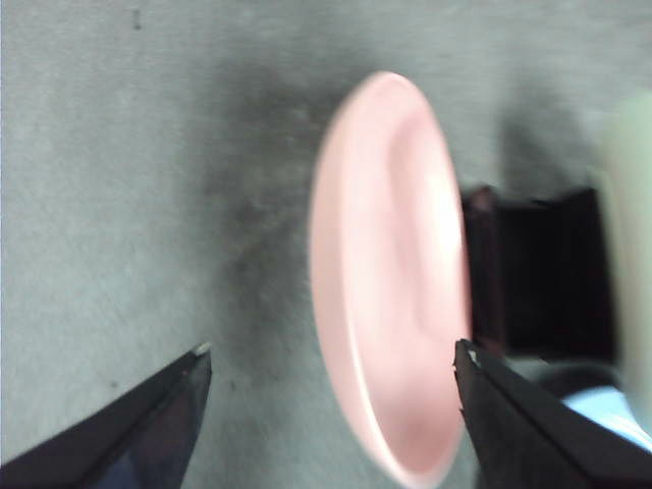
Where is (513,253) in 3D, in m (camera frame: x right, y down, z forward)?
(0.134, 0.006, 0.344)

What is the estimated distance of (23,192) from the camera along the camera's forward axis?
0.302 metres

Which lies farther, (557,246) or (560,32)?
(560,32)

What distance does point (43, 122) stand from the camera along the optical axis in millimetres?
310

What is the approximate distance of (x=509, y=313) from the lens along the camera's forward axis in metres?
0.338

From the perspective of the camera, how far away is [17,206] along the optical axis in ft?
0.983

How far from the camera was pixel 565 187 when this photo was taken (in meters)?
0.373

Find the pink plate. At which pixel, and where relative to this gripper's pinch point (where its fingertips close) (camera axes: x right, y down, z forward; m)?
(391,264), offset (0.033, -0.018, 0.150)

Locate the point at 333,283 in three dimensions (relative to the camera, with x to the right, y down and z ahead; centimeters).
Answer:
(0.0, 1.4, 17.2)

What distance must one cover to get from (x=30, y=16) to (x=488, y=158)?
34.7cm

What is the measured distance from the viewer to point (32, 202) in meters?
0.302

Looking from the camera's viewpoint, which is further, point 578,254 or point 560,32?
point 560,32

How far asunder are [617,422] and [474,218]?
187 millimetres

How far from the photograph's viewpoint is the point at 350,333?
0.550ft

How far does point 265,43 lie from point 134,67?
95mm

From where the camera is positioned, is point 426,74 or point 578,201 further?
point 426,74

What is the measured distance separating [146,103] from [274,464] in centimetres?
26.0

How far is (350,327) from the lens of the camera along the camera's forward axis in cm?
16.8
